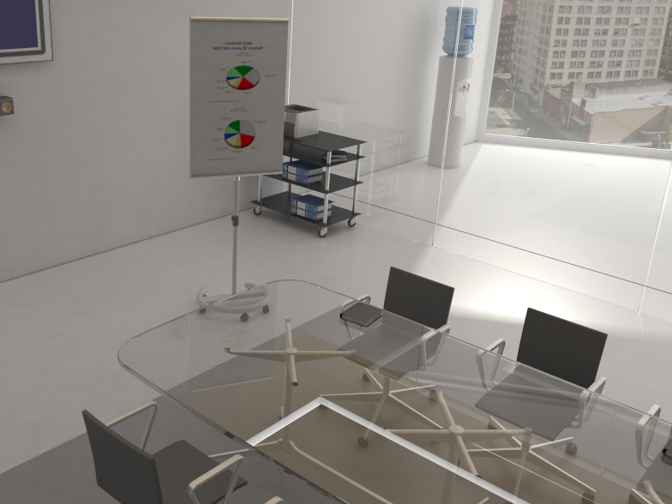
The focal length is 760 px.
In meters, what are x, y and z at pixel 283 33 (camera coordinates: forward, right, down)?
(5.00, -0.35, -1.45)

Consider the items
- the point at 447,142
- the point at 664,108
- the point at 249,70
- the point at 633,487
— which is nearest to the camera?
the point at 633,487

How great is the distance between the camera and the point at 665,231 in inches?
228

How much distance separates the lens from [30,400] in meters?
4.34

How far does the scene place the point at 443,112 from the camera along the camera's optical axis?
21.9 feet

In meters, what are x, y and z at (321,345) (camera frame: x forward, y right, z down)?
(3.70, -0.07, 0.45)

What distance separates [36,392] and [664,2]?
490 cm

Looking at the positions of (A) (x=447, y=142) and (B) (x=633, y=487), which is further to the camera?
(A) (x=447, y=142)

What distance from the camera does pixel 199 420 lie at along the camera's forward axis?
4.28 m

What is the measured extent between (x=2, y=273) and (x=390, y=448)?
3978 millimetres

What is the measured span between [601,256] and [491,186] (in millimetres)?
1070

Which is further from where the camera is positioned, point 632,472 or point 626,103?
point 626,103

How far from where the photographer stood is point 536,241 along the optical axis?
21.2 ft

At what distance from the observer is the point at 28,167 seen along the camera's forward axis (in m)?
5.67

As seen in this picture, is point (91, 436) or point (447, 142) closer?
point (91, 436)

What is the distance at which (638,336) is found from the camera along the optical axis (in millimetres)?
5678

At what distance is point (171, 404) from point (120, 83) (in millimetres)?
2948

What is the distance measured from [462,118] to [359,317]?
10.5 feet

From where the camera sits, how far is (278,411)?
10.3 feet

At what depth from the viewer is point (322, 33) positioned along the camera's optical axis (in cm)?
728

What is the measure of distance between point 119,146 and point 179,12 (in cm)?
126

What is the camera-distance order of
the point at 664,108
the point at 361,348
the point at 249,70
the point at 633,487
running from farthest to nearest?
1. the point at 664,108
2. the point at 249,70
3. the point at 361,348
4. the point at 633,487

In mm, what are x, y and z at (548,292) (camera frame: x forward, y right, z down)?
(6306, 1729, 331)
